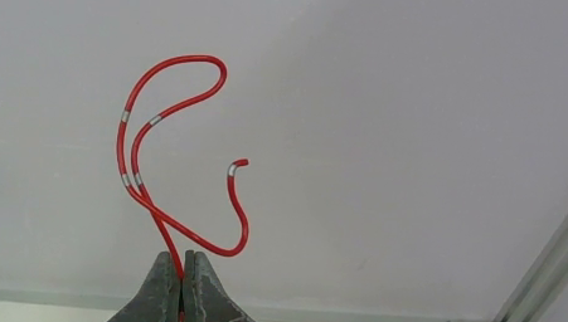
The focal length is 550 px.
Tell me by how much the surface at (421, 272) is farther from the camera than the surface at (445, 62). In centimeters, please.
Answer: That's about 17.4 cm.
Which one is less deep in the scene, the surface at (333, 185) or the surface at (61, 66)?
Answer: The surface at (61, 66) is nearer the lens.
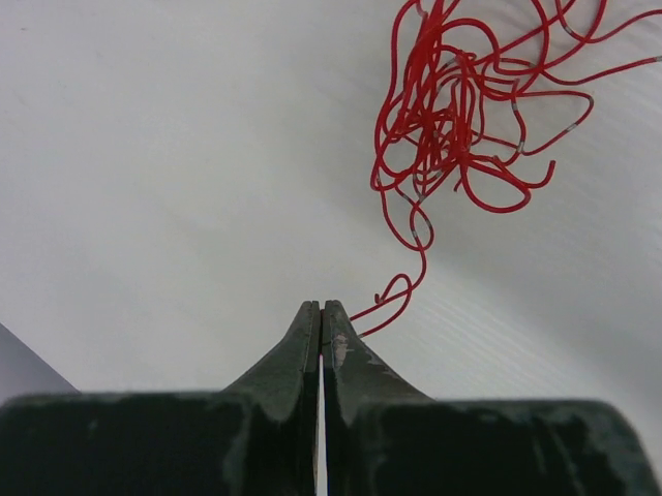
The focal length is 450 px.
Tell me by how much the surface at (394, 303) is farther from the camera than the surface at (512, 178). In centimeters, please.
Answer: That's about 4.7 cm.
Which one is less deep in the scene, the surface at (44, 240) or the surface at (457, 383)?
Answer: The surface at (457, 383) is nearer the lens.
